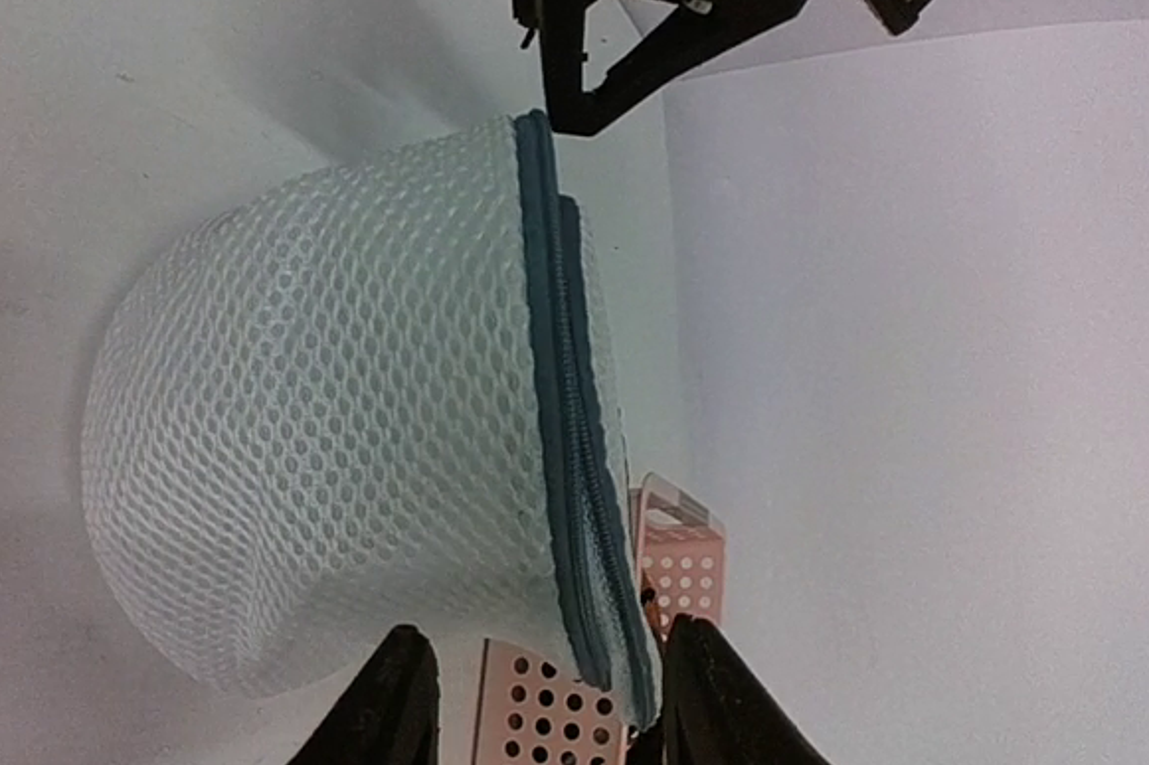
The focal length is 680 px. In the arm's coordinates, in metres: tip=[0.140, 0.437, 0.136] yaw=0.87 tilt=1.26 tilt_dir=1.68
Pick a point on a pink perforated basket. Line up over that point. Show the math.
Pink perforated basket: pixel (548, 730)
Spot straight below the gripper: (152, 582)
Gap right in the picture ≈ 0.206 m
Gap up in the picture ≈ -0.086 m
Picture right, in the arm's axes = (cos(yaw), sin(yaw)) = (cos(0.87), sin(0.87)) = (0.645, 0.764)
Picture up, in the arm's axes = (-sin(yaw), cos(yaw)) = (-0.764, 0.645)
Move = gap right × picture right + gap up × picture up = 0.206 × (0.645, 0.764) + (-0.086) × (-0.764, 0.645) = (0.199, 0.102) m
Target = tip + move = (0.140, 0.437) + (0.199, 0.102) = (0.339, 0.539) m
Distance to move = √(0.199² + 0.102²) = 0.224 m
Lined up before the move (within 0.02 m)? 0.224 ≥ 0.02, so no
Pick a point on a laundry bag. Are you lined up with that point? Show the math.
Laundry bag: pixel (354, 420)
Spot straight below the gripper: (152, 582)
Gap right in the picture ≈ 0.000 m
Gap up in the picture ≈ 0.038 m
Picture right, in the arm's axes = (cos(yaw), sin(yaw)) = (cos(0.87), sin(0.87)) = (0.645, 0.764)
Picture up, in the arm's axes = (-sin(yaw), cos(yaw)) = (-0.764, 0.645)
Move = gap right × picture right + gap up × picture up = 0.000 × (0.645, 0.764) + 0.038 × (-0.764, 0.645) = (-0.029, 0.025) m
Target = tip + move = (0.140, 0.437) + (-0.029, 0.025) = (0.111, 0.462) m
Distance to move = √((-0.029)² + 0.025²) = 0.038 m
Lined up (within 0.02 m)? 0.038 ≥ 0.02, so no
